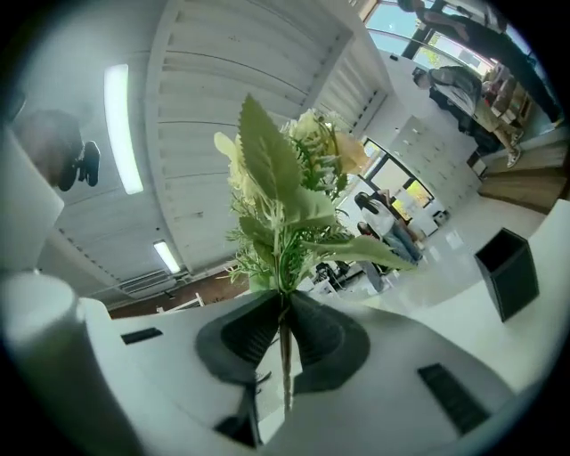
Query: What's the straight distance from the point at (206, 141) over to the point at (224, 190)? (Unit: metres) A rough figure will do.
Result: 0.9
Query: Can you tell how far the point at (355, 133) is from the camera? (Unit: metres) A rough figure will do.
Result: 2.7
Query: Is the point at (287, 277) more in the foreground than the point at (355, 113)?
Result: yes
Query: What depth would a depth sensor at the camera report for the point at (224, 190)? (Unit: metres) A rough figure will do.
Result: 2.2
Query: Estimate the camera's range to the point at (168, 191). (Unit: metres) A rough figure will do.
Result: 1.5
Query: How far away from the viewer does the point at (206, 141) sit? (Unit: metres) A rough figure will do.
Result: 1.4
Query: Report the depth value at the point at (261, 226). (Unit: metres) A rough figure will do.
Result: 0.1
